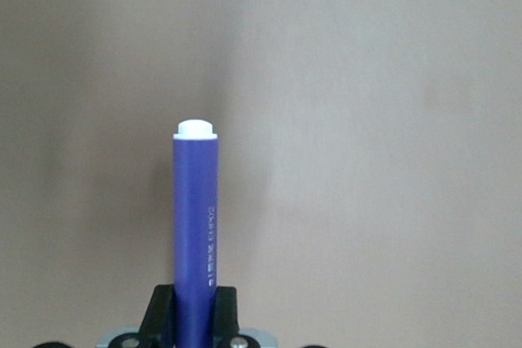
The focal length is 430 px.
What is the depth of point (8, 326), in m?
0.270
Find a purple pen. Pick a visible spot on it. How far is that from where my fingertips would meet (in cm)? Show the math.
Where the fingertips would meet: at (194, 312), depth ~ 16.4 cm
Purple pen: at (193, 142), depth ~ 14.2 cm
Forward = object depth - fingertip depth = 14.2 - 16.4 = -2.2 cm
Right of the fingertips ~ 0.1 cm
Down from the fingertips ~ -6.5 cm
Distance = sqrt(forward**2 + right**2 + down**2) = sqrt((-2.2)**2 + 0.1**2 + (-6.5)**2) = 6.9 cm
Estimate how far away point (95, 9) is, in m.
0.251
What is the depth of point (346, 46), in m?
0.248
